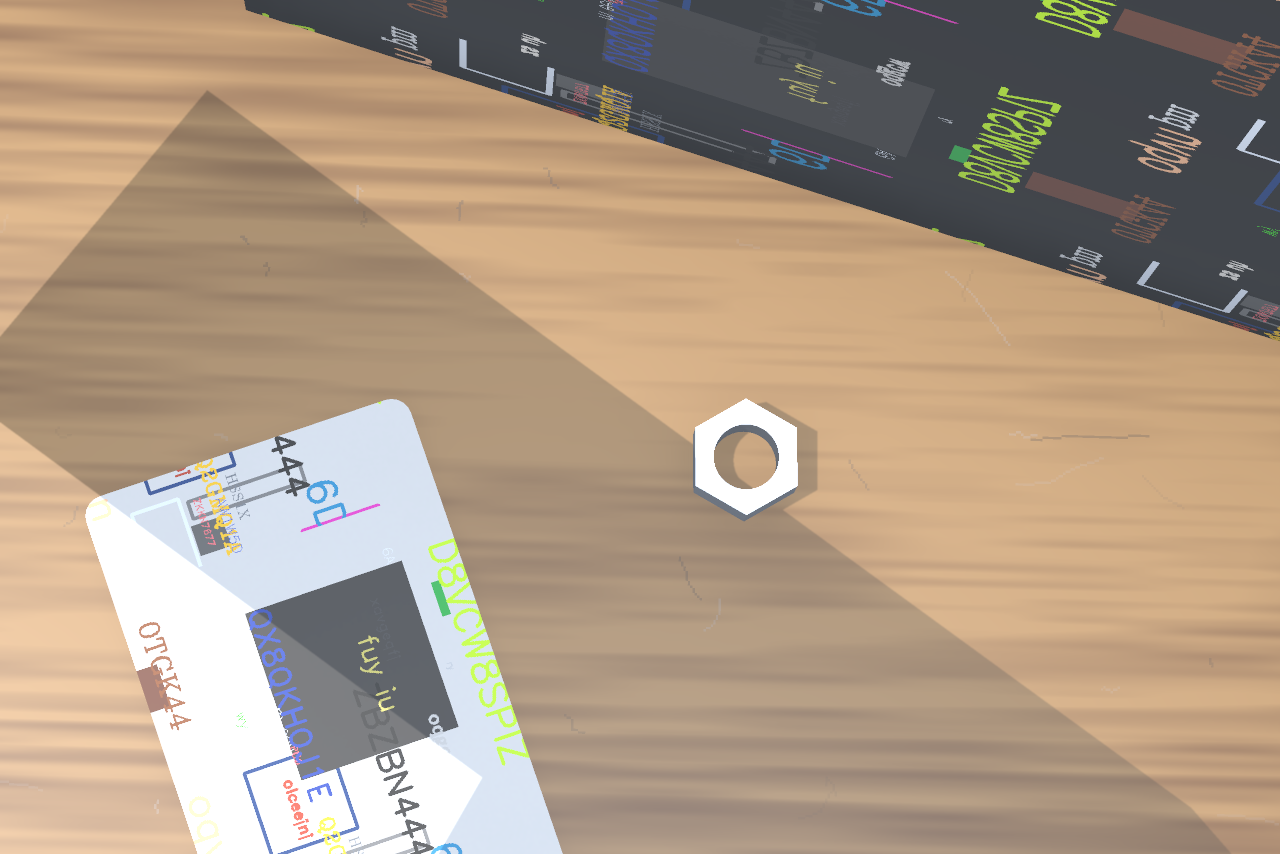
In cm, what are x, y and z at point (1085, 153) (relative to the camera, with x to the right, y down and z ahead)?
(6.4, -3.9, 78.7)

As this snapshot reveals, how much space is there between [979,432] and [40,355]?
15.0 cm

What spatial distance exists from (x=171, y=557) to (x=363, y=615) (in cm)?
3.2

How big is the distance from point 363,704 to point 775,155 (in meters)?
0.108

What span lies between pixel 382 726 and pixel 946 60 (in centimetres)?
16.5

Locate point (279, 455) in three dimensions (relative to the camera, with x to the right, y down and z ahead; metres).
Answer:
(-0.057, 0.005, 0.867)

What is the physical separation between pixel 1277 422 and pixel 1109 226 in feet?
0.200

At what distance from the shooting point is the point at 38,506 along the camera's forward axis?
0.866 m

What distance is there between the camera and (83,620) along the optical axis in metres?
0.863

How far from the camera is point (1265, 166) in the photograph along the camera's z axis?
0.759 metres

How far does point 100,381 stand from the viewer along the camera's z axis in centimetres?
86.9

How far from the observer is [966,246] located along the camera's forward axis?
0.876 meters

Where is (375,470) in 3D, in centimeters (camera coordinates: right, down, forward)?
(-4.2, 0.7, 86.7)

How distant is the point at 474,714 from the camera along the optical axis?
0.862 meters

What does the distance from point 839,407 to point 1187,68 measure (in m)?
0.164

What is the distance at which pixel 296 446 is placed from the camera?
0.867 meters

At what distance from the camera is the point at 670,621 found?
34.11 inches

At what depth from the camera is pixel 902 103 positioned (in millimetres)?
793
